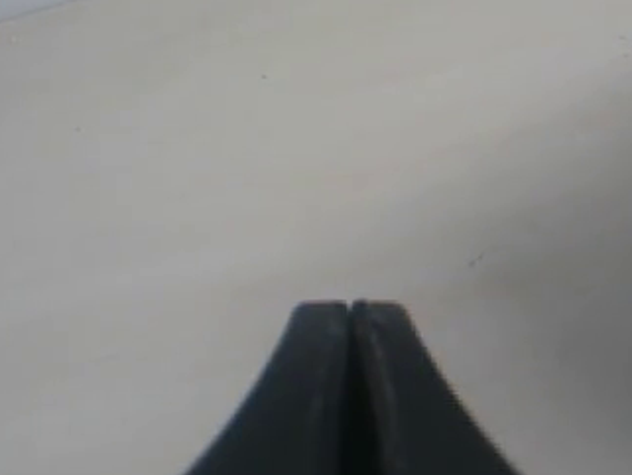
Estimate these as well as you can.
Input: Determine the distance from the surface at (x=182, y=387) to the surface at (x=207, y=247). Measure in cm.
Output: 7.5 cm
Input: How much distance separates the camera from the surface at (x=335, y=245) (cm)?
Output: 40.1 cm
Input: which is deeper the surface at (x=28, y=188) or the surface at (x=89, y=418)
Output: the surface at (x=28, y=188)
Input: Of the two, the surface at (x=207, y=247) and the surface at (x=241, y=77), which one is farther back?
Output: the surface at (x=241, y=77)
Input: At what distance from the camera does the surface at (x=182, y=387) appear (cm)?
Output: 37.1 cm
